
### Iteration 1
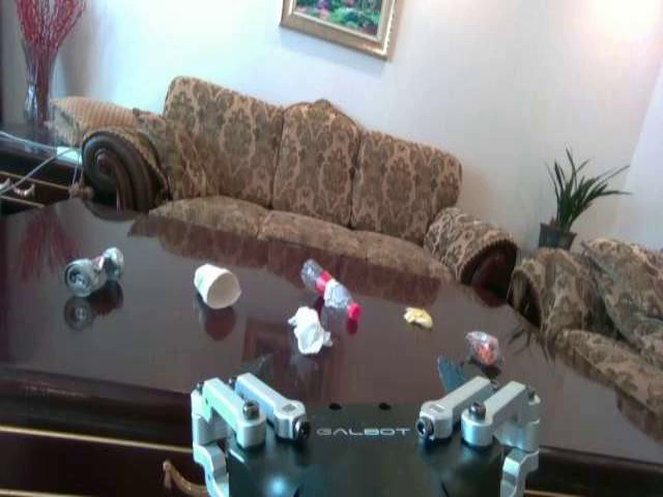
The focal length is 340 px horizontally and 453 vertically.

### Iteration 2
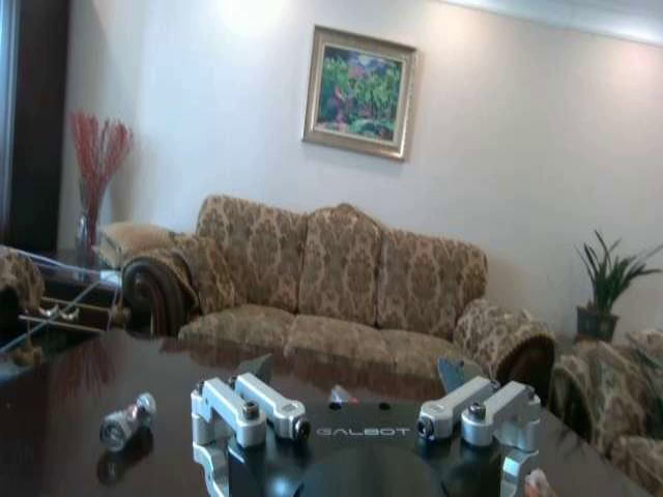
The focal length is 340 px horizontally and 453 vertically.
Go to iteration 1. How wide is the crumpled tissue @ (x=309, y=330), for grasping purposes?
Probably around 60 millimeters.
